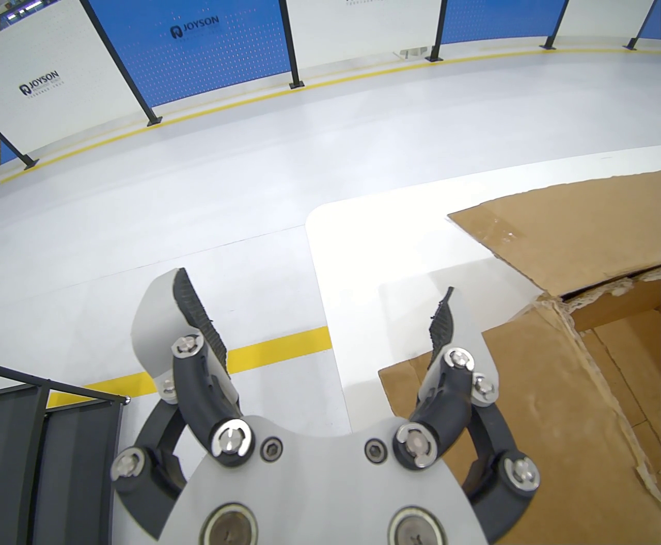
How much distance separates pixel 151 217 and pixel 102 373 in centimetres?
92.9

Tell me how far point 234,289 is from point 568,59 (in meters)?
3.857

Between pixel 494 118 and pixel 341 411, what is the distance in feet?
6.985

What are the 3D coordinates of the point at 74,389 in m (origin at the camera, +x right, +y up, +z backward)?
(-0.795, -0.369, -0.742)

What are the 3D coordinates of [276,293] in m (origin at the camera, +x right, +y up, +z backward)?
(-0.197, -0.081, -1.126)

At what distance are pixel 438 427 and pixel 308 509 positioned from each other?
4.5 cm

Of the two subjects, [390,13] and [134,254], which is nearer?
[134,254]

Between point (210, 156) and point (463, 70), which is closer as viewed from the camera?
point (210, 156)

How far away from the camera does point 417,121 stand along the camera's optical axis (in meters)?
1.730

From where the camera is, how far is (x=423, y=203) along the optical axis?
419mm

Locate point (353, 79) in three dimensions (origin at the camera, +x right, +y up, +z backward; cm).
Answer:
(31.0, 181.3, -220.8)

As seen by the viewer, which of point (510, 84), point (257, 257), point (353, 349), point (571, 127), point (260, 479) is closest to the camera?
point (260, 479)

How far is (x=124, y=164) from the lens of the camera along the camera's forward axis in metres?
1.885

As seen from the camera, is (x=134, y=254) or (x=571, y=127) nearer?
(x=134, y=254)

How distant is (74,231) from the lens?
1518 mm

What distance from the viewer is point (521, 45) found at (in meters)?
2.271

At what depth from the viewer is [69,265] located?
4.479 ft

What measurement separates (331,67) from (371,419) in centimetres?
286.1

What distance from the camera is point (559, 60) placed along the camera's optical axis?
2151mm

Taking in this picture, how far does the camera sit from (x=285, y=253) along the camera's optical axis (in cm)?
123.9

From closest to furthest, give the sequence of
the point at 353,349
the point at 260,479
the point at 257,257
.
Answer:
the point at 260,479, the point at 353,349, the point at 257,257

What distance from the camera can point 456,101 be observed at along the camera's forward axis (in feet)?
6.014

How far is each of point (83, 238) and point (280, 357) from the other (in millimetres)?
1527
